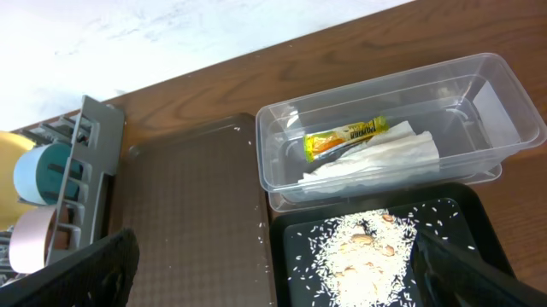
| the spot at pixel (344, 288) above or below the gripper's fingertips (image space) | below |
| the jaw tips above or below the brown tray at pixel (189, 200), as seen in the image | below |
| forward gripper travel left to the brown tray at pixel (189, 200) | 33.9 cm |
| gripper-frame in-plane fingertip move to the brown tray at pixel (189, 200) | left: 14.7 cm and down: 21.1 cm |
